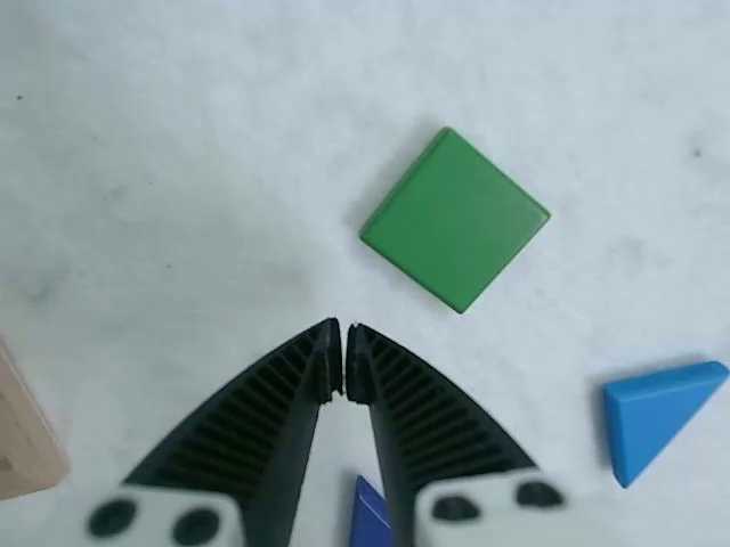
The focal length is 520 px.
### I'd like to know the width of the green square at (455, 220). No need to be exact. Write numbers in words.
four centimetres

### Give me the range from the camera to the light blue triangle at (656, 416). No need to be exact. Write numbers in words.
fifteen centimetres

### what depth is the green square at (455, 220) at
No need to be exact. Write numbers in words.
fourteen centimetres

